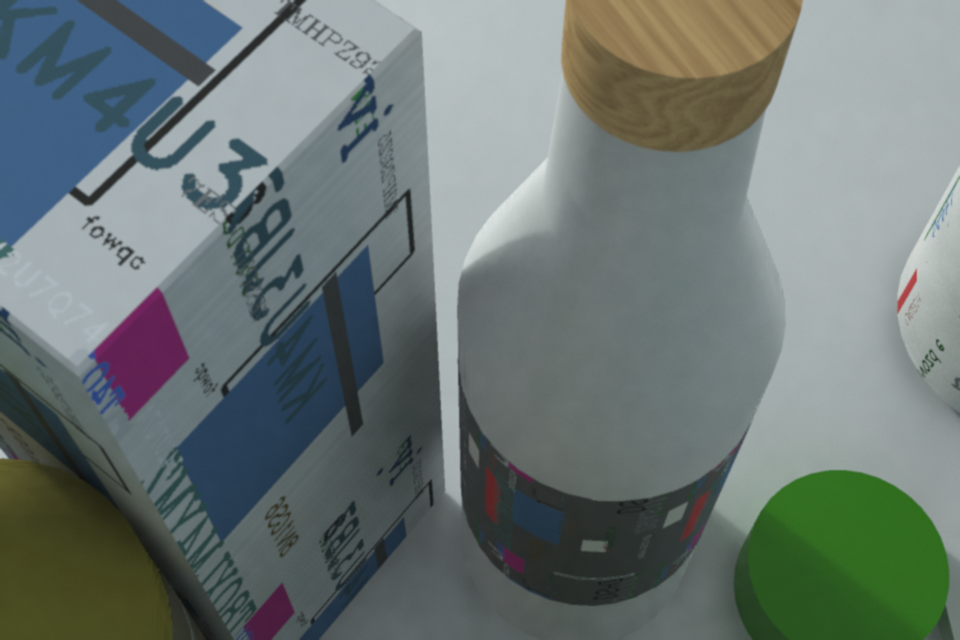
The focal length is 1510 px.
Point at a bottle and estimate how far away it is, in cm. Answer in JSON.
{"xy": [620, 317], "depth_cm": 23.9}
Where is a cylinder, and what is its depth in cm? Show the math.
Position in the image: (841, 563)
Opposite edges: (738, 555), (946, 555)
Apparent size = 946 − 738 = 208 px
Physical size ≈ 5.1 cm
Distance = focal length × physical size / apparent size = 1510 × 5.1 / 208 = 37.0 cm
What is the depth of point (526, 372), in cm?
25.7
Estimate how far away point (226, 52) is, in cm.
21.8
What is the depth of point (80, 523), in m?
0.26
